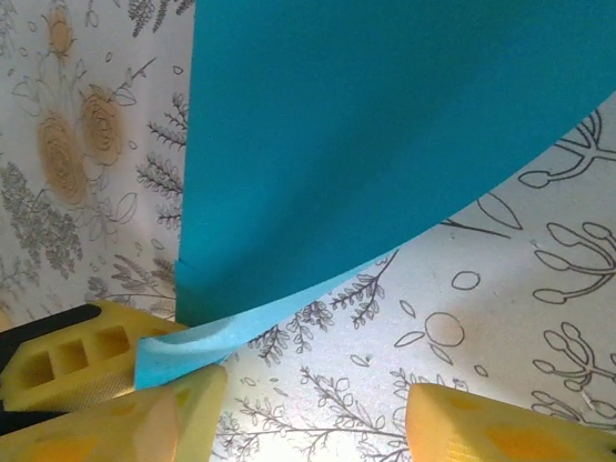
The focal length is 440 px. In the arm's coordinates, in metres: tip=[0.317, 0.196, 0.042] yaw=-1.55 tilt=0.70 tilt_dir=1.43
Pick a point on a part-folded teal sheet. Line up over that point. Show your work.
Part-folded teal sheet: pixel (347, 92)
Spot straight below the gripper: (363, 344)
Error right in the picture ≈ -0.006 m
Error up in the picture ≈ 0.064 m
Picture right, in the arm's axes = (cos(yaw), sin(yaw)) = (cos(-1.55), sin(-1.55)) = (0.021, -1.000)
Picture up, in the arm's axes = (-sin(yaw), cos(yaw)) = (1.000, 0.021)
Move = error right * picture right + error up * picture up = -0.006 * (0.021, -1.000) + 0.064 * (1.000, 0.021) = (0.064, 0.007) m
Target = tip + move = (0.317, 0.196) + (0.064, 0.007) = (0.381, 0.203) m
Distance to move = sqrt(0.064^2 + 0.007^2) = 0.064 m
Already lined up (within 0.02 m)? 0.064 >= 0.02, so no
